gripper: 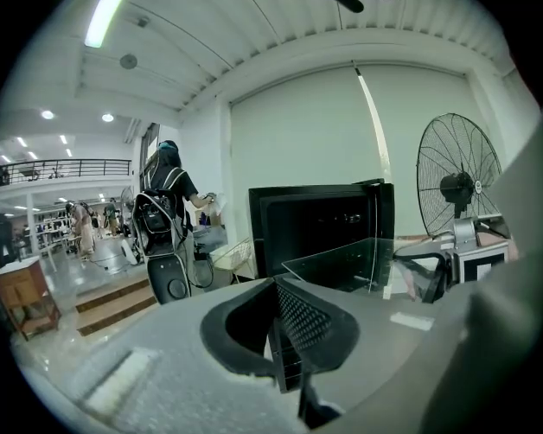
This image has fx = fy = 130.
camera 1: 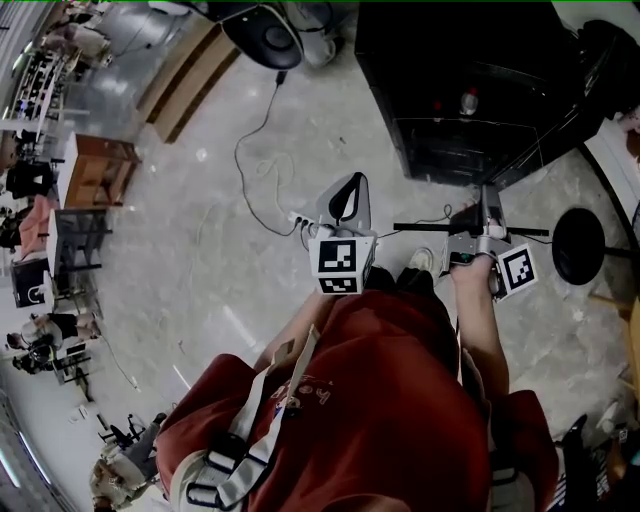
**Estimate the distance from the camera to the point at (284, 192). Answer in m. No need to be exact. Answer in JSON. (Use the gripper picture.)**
{"result_m": 0.3}

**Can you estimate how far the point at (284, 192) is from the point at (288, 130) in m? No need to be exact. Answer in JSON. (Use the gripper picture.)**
{"result_m": 1.4}

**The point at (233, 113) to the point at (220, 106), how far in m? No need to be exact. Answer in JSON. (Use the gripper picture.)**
{"result_m": 0.2}

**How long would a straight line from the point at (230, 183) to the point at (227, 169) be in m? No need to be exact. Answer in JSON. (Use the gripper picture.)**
{"result_m": 0.2}

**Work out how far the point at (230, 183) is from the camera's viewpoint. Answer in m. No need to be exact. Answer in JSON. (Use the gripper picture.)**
{"result_m": 1.7}

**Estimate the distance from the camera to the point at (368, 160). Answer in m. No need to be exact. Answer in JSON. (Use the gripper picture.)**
{"result_m": 1.0}

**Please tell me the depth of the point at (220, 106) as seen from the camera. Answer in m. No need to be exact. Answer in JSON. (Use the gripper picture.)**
{"result_m": 1.4}

